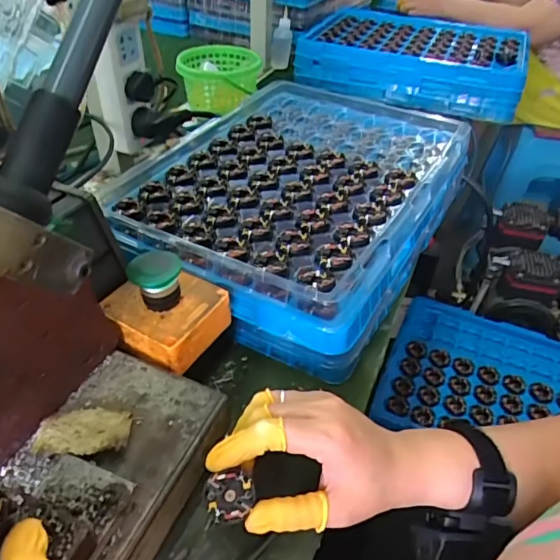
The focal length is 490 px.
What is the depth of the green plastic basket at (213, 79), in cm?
76.5
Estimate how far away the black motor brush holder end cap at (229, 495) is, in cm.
29.7
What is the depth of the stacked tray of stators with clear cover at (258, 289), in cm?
54.0
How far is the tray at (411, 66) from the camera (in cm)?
90.9
